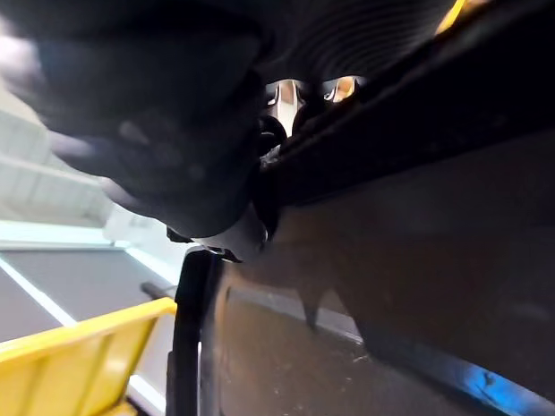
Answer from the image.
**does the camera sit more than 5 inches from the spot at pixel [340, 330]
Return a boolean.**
false

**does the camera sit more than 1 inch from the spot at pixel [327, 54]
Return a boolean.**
true

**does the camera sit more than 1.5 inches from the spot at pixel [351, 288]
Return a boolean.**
true

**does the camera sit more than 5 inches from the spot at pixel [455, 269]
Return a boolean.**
false

